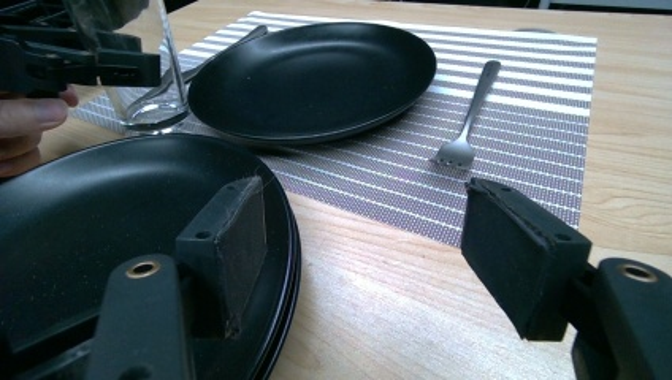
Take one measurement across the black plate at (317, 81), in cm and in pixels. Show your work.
Real size ≈ 20.0 cm
Edges: (191, 104), (435, 63)
Size in the image = √((435 − 191)² + (104 − 63)²) = 247 px
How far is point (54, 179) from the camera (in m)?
0.217
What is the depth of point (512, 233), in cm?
8.1
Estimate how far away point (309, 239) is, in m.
0.199
